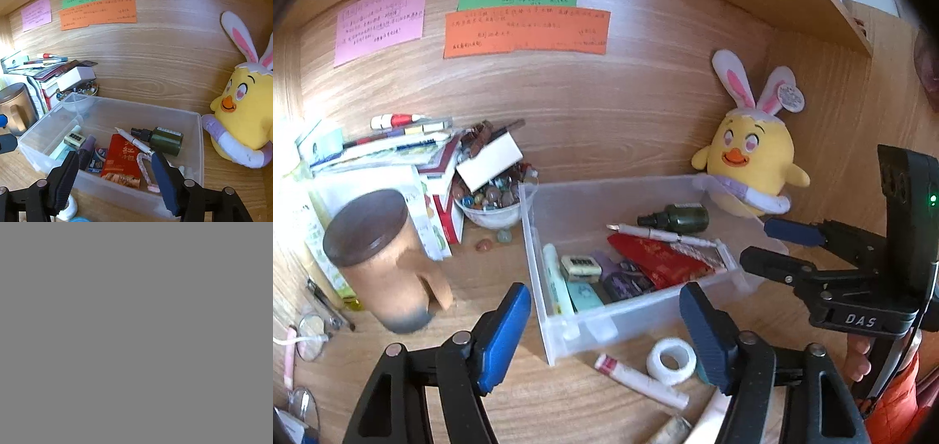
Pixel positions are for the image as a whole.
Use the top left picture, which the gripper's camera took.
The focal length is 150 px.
how far between the surface at column 151, row 71 and the dark green bottle seen at column 164, row 137
Best guess: 16.3 centimeters.
Depth reading at the surface at column 194, row 63?
Maybe 29.2 centimeters.
How far away from the viewer does the small cream box seen at column 73, row 137 sit?
Close to 24.0 centimeters.
Find the distance between the dark green bottle seen at column 164, row 137 and the camera.
23.7 centimeters.
Can you tell if the white pen seen at column 134, row 142 is more than 40 centimeters away from the camera?
No.
